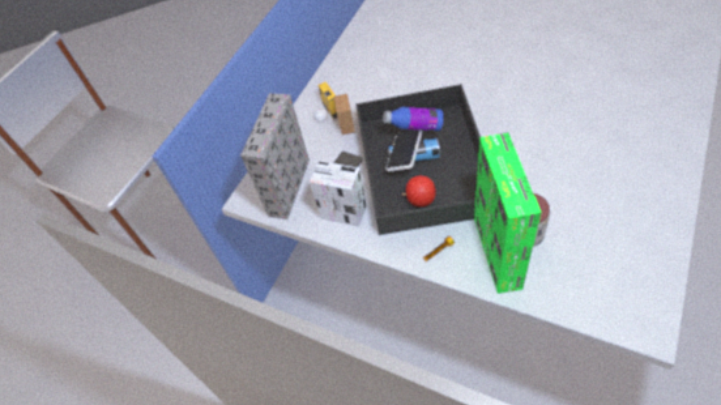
the spot at pixel x=24, y=383 z distance from camera (m) = 2.1
the bottle near x=416, y=119 camera range (m) = 1.5
deeper object, the spot at pixel x=426, y=171 vs the spot at pixel x=444, y=30 = spot at pixel x=444, y=30
